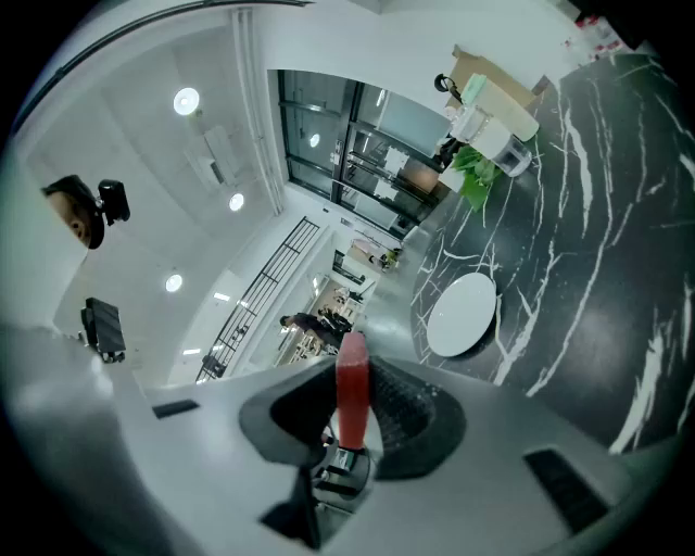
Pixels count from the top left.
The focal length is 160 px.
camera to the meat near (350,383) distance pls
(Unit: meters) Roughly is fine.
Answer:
0.09 meters
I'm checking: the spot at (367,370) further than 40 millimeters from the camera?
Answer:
Yes
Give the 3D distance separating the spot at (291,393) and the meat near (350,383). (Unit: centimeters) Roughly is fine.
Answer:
4 centimeters
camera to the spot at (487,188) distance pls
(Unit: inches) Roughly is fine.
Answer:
14 inches
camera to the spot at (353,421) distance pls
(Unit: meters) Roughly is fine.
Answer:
0.09 meters
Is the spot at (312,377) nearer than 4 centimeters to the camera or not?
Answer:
No
